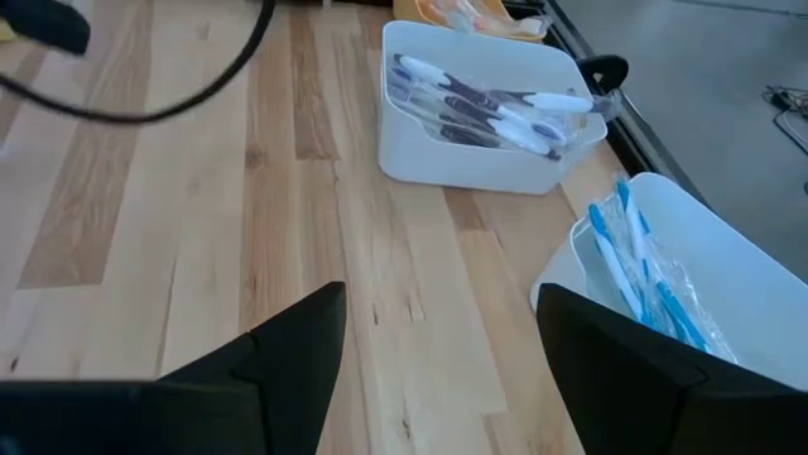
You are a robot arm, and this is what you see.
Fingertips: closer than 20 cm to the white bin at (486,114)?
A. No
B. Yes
A

